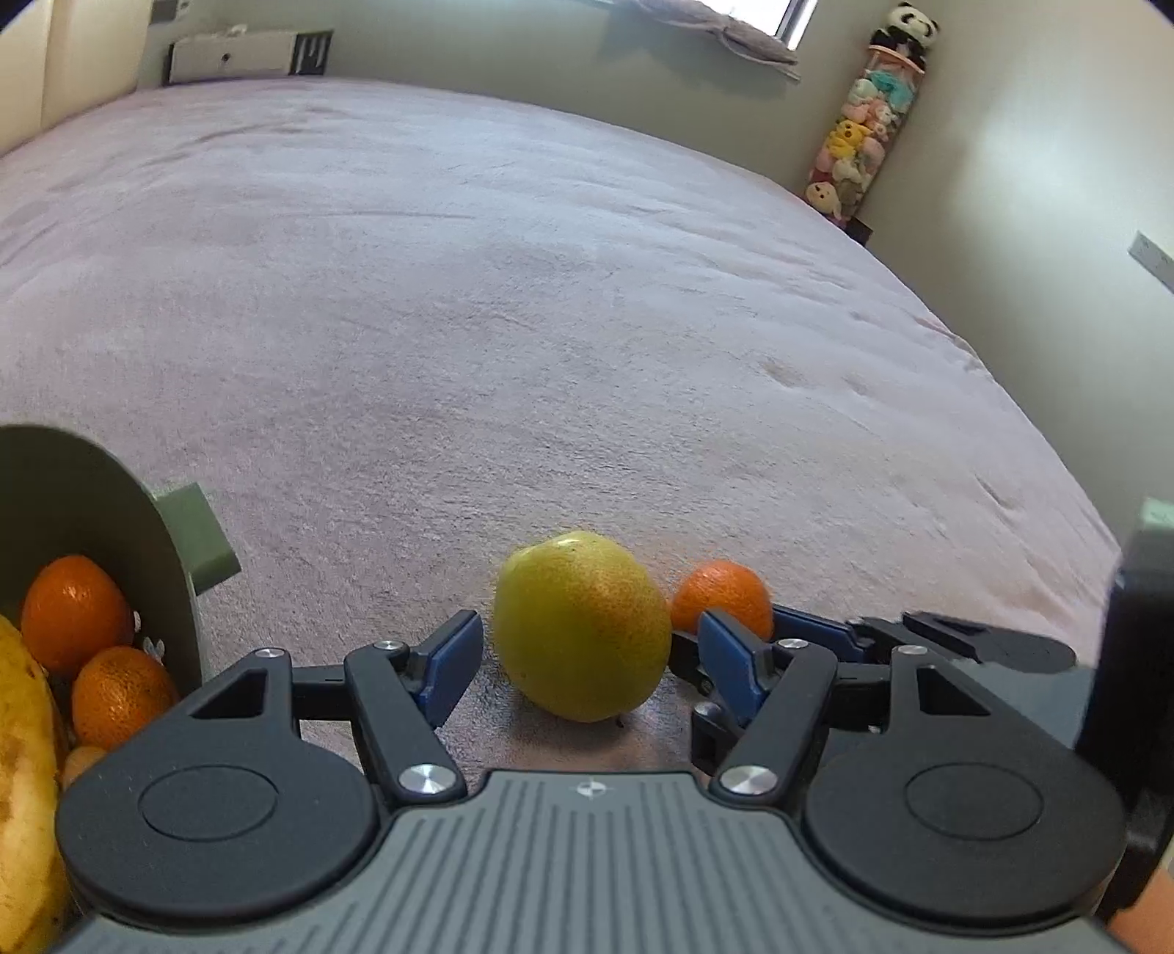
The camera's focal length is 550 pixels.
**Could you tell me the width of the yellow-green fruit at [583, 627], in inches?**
2.4

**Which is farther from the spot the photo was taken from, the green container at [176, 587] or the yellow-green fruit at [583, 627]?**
yellow-green fruit

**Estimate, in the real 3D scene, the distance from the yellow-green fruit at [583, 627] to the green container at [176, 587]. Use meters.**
0.121

